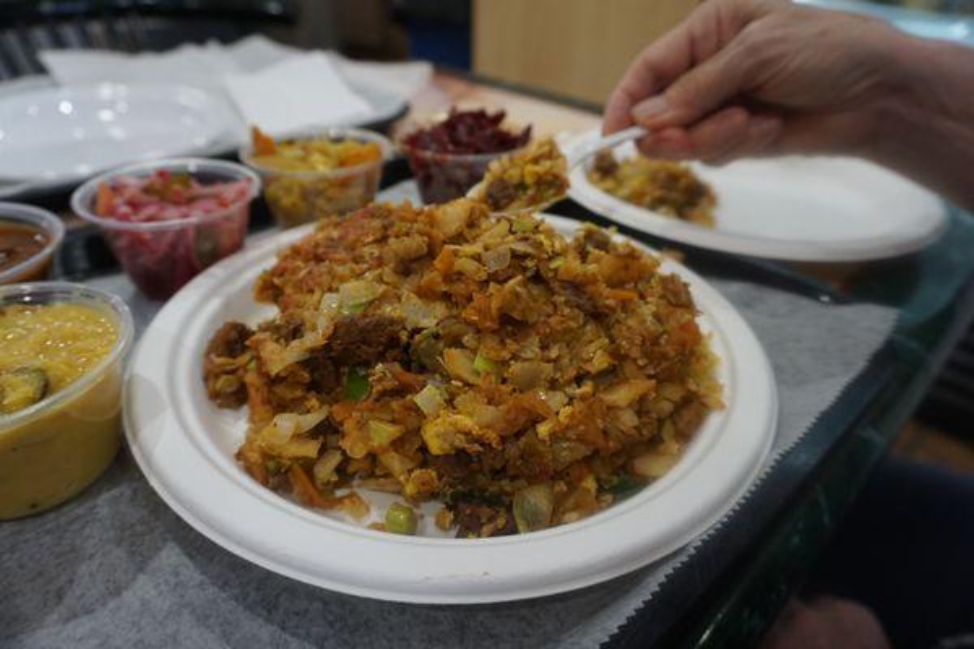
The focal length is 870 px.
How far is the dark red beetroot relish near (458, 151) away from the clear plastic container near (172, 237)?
About 158 millimeters
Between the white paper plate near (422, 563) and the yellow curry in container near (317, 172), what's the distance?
About 245 millimeters
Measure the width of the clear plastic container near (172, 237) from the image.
About 68 millimeters
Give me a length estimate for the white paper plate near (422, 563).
About 201 millimeters
